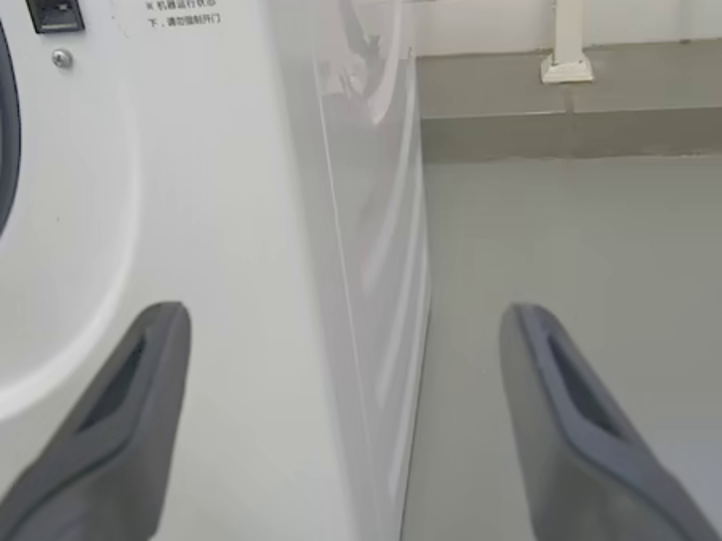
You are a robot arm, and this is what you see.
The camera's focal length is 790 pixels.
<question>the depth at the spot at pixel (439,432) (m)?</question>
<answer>0.678 m from the camera.</answer>
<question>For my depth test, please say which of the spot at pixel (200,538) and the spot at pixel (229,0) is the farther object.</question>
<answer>The spot at pixel (200,538), it's more distant.</answer>
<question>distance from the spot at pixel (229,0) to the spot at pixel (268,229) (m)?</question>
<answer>It comes to 0.094 m.</answer>
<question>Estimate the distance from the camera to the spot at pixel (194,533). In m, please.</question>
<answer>About 0.454 m from the camera.</answer>
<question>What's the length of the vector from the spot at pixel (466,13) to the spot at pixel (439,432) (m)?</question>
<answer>Close to 0.605 m.</answer>
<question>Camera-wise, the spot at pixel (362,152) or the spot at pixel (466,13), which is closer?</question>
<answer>Closer: the spot at pixel (362,152)</answer>
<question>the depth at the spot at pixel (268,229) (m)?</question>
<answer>It's about 0.319 m away.</answer>
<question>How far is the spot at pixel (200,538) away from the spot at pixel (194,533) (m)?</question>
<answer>Best guess: 0.005 m.</answer>
